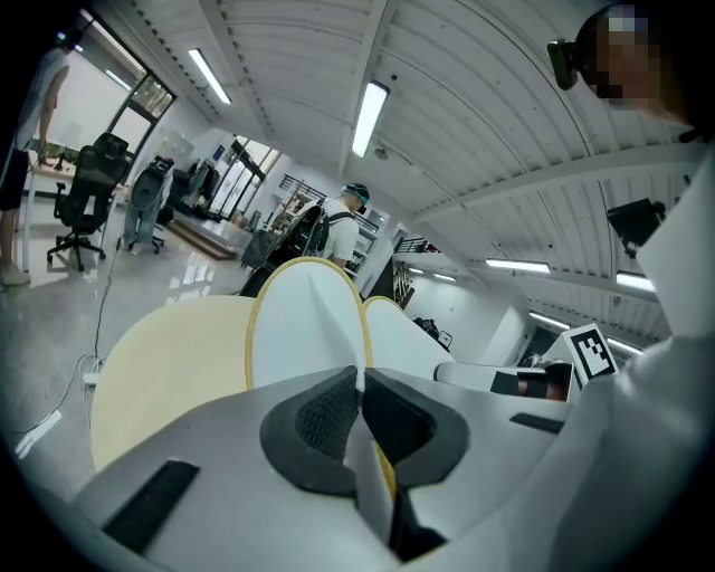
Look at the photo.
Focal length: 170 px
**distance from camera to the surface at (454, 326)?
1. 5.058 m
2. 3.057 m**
1.

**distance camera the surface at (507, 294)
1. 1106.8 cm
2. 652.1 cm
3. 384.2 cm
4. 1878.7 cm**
3.

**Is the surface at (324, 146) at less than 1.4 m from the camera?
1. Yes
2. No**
2.

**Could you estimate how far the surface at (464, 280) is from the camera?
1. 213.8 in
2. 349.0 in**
1.

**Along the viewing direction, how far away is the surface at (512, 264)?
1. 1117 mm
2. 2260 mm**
2.

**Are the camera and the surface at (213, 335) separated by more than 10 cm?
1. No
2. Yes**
2.

